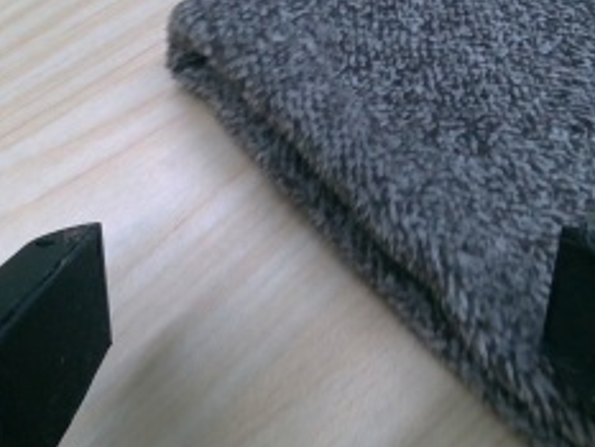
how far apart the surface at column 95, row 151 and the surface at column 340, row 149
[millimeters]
Roughly 61 millimeters.
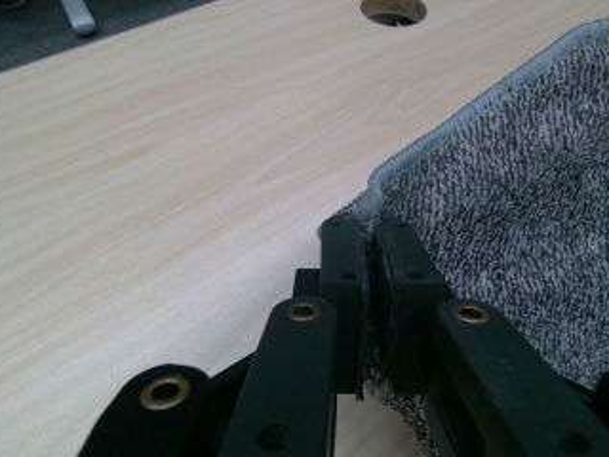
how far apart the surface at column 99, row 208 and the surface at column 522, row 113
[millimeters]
Roughly 192 millimeters.
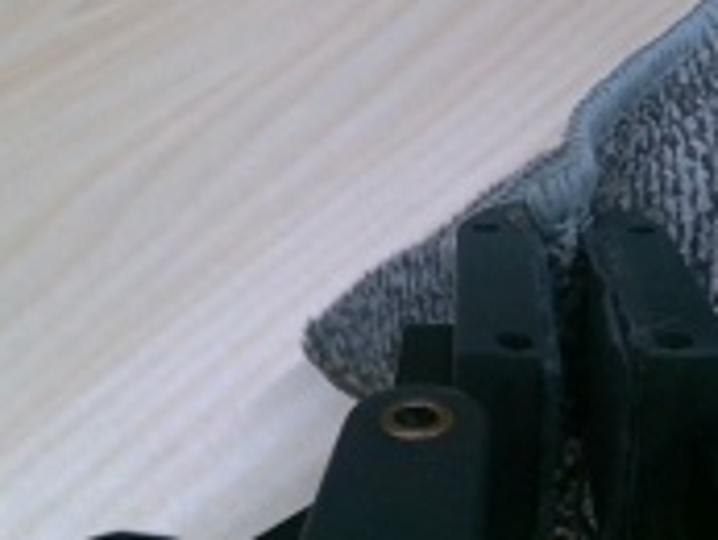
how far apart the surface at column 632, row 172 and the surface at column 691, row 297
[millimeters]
Roughly 35 millimeters.
